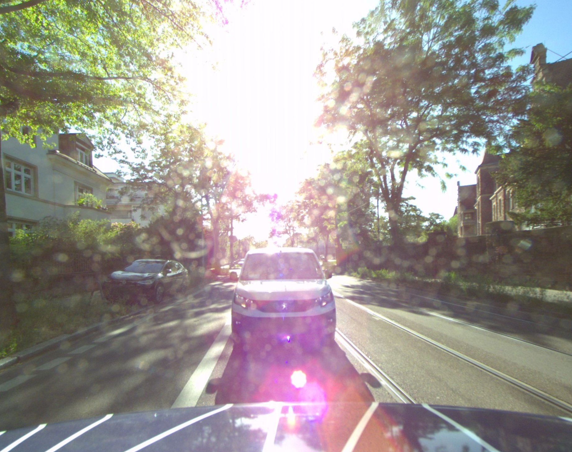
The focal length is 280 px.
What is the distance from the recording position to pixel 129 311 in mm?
8687

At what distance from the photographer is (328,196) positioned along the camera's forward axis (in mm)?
27476

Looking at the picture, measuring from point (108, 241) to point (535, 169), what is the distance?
77.3 ft

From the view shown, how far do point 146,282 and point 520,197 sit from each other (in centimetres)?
2114

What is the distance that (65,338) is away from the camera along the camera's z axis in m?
5.57

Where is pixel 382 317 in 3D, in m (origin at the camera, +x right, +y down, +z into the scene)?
(2.65, 2.52, 7.64)

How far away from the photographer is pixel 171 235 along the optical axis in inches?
1071

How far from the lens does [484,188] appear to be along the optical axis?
57422 millimetres

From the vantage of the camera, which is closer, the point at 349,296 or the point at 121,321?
the point at 121,321

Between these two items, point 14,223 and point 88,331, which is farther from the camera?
point 14,223

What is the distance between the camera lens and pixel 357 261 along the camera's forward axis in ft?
107

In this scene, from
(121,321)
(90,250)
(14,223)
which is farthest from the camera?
(14,223)

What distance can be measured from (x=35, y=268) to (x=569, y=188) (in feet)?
72.4

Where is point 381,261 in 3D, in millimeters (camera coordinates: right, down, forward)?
(8675, 3278, 25768)

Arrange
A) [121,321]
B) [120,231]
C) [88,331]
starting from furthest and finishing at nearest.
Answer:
1. [120,231]
2. [121,321]
3. [88,331]

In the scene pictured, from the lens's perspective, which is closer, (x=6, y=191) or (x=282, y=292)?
(x=282, y=292)

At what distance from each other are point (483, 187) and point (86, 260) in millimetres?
65873

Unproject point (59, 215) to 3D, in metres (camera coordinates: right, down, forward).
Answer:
(-14.49, -0.63, 17.98)

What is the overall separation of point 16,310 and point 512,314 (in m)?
11.9

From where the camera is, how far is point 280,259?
5.82 metres

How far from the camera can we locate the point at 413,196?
146 ft

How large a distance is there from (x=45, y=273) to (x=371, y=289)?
45.3 feet

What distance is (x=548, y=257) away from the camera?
34.8ft
